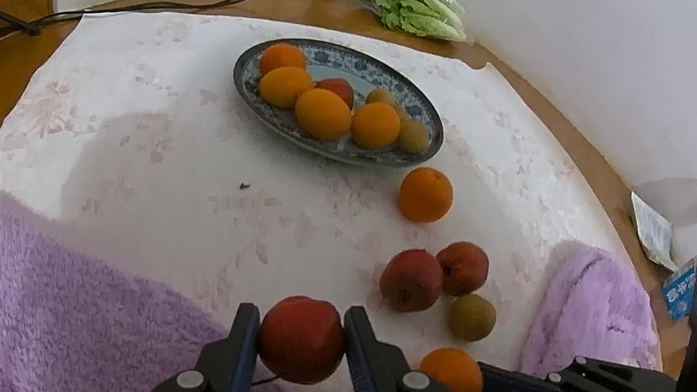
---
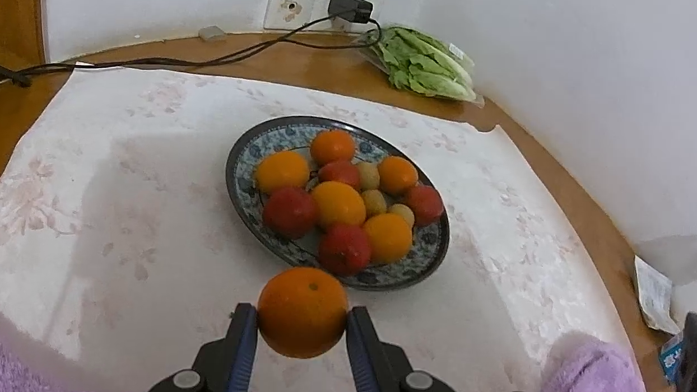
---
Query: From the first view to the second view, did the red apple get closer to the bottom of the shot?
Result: No
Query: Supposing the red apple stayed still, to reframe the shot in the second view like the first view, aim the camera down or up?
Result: Up
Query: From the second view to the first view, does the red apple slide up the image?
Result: No
